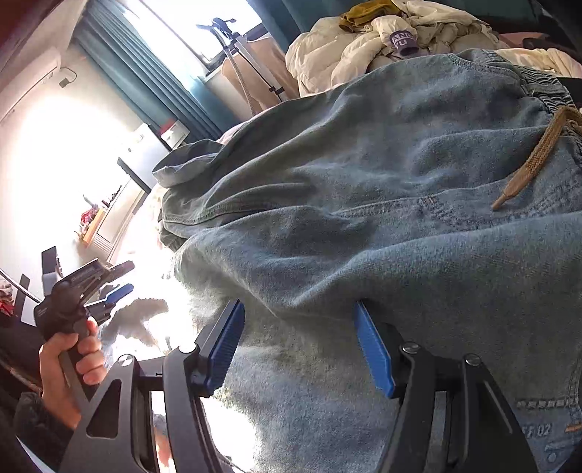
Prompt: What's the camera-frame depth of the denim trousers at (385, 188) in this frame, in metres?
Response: 0.165 metres

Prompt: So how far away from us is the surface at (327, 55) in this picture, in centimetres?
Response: 66.5 centimetres

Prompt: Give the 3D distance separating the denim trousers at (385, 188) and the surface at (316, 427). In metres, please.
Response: 0.170 metres

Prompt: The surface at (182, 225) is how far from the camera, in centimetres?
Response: 31.0 centimetres

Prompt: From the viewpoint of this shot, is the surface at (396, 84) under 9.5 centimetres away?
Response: No

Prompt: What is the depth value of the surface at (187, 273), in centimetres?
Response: 25.3 centimetres

